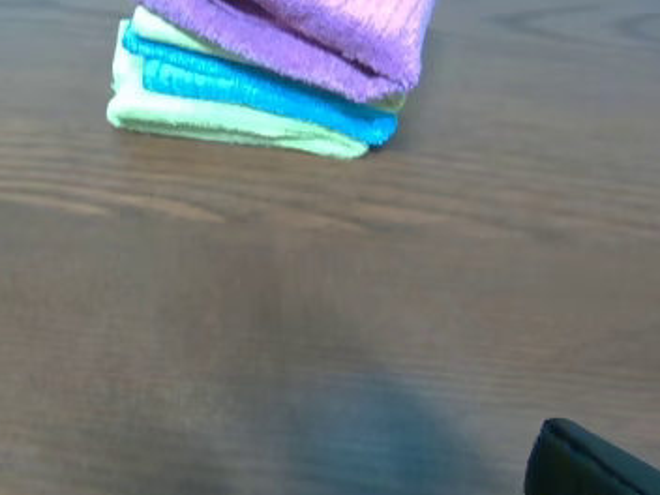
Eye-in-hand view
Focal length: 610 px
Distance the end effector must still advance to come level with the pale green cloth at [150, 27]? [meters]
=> 0.269 m.
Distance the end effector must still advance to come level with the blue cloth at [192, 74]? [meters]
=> 0.270 m.
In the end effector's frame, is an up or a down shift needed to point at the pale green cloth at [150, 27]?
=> Up.
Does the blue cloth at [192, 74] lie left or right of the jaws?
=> Left.
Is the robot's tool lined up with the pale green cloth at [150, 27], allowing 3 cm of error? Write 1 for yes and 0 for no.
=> 0
